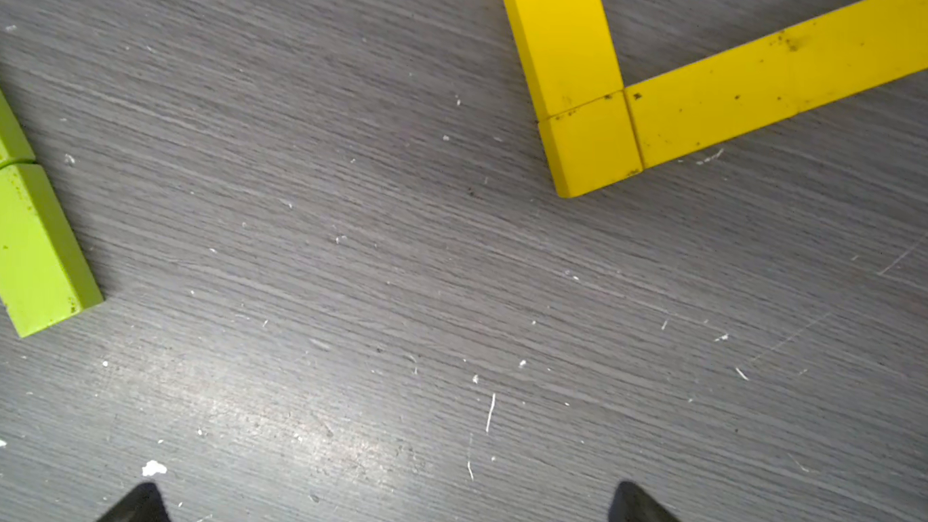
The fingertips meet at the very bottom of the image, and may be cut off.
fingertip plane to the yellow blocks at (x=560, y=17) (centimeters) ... 12.4
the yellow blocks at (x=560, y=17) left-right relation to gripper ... right
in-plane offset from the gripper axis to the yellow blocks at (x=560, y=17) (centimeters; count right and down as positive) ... [5.8, -8.2]
